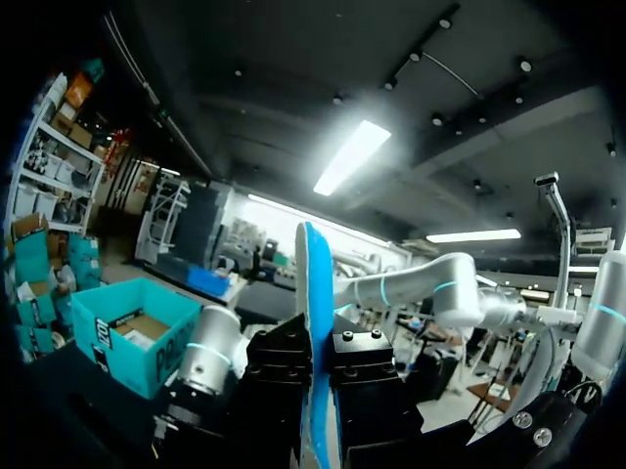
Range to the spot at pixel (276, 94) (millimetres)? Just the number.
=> 1941
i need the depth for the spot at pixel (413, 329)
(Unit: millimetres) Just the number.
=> 1975
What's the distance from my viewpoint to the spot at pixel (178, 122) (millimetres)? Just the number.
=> 2343
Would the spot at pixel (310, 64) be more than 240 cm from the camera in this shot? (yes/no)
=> no
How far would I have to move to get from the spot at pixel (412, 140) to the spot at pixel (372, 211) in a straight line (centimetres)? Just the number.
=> 259.9
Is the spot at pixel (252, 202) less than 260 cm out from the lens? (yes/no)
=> no
